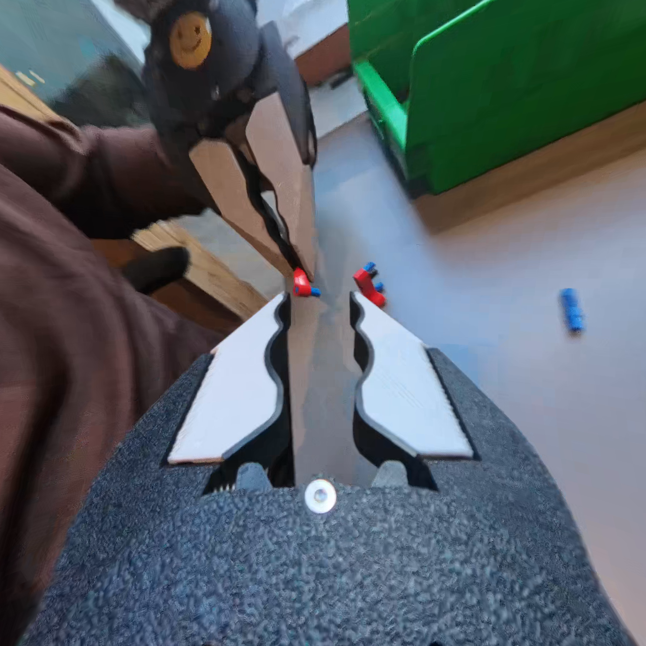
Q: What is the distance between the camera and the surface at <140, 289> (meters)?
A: Relative to the camera, the surface at <140, 289> sits at a depth of 0.420 m.
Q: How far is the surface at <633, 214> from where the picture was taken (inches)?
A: The surface at <633, 214> sits 6.0 in from the camera.
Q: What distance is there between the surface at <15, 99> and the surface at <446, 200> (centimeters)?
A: The surface at <15, 99> and the surface at <446, 200> sit about 68.2 cm from each other.
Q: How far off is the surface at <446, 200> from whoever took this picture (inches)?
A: The camera is separated from the surface at <446, 200> by 8.5 in.
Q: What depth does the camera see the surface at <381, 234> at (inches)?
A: The distance between the lens and the surface at <381, 234> is 9.0 in.
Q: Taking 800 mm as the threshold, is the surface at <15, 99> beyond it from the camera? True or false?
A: False.
